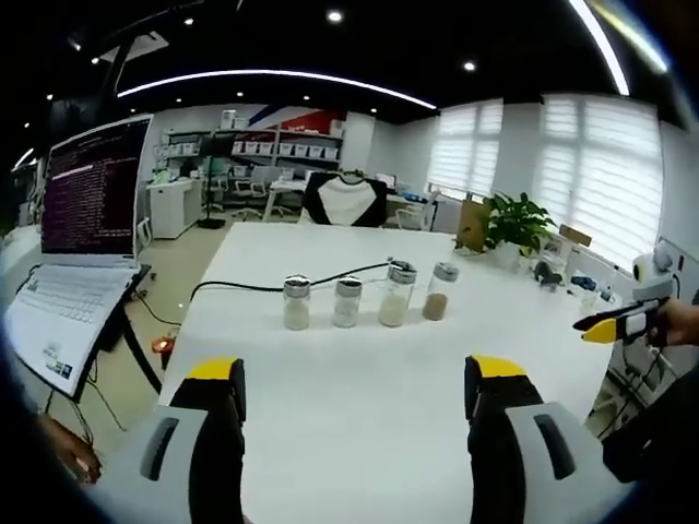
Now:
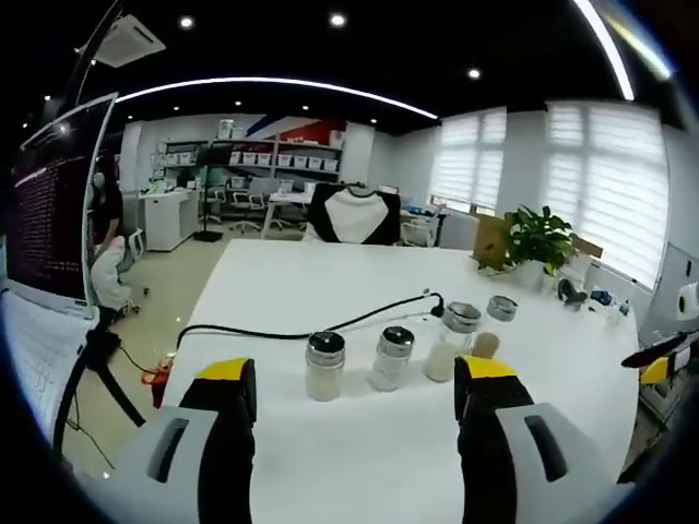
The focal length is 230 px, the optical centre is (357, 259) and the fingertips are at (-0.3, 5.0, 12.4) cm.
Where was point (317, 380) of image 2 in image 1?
[292, 314]
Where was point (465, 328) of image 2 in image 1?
[405, 279]
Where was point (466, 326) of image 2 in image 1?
[405, 278]
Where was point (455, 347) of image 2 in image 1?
[404, 300]
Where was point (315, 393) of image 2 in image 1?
[291, 324]
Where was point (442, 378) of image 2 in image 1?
[392, 323]
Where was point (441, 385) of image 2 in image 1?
[391, 330]
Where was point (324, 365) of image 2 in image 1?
[296, 298]
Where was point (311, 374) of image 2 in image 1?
[288, 308]
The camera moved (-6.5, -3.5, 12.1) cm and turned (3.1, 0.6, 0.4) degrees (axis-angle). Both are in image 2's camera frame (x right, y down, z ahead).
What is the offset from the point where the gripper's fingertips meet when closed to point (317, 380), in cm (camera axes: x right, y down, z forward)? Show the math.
Same point in image 1: (292, 314)
Lens distortion: too large to triangulate
Depth ≈ 24.1 cm
Right of the camera ≈ -4.7 cm
Down from the camera ≈ 14.2 cm
Offset = (right, down, depth) - fingertips = (-4.7, 14.2, 24.1) - (-0.3, 5.0, 12.4) = (-4.4, 9.2, 11.7) cm
Would the fingertips close on that exact spot? no
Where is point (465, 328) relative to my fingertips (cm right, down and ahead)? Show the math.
Same point in image 1: (405, 279)
Lens distortion: too large to triangulate
Depth ≈ 27.4 cm
Right of the camera ≈ 14.6 cm
Down from the camera ≈ 9.2 cm
Offset = (right, down, depth) - fingertips = (14.6, 9.2, 27.4) - (-0.3, 5.0, 12.4) = (14.9, 4.2, 15.0) cm
Would the fingertips close on that exact spot? no
